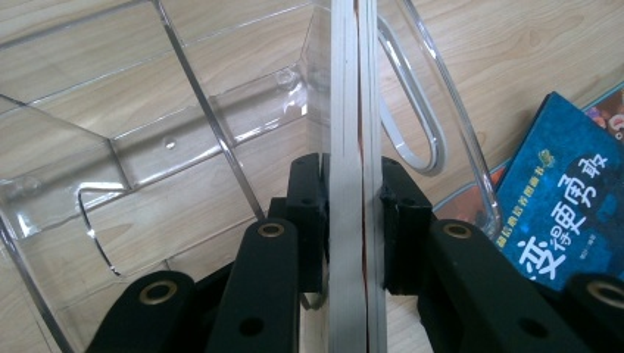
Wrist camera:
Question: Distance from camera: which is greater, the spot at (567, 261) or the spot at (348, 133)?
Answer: That would be the spot at (567, 261).

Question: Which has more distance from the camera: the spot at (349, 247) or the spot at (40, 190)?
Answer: The more distant is the spot at (40, 190).

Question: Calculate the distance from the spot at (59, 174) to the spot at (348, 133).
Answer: About 24 centimeters, straight-line.

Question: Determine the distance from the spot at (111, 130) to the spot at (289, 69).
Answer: I get 14 centimeters.

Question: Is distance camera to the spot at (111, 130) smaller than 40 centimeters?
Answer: Yes.

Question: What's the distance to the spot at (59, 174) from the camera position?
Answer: It's 23 centimeters away.

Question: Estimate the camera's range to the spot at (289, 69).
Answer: The depth is 26 centimeters.

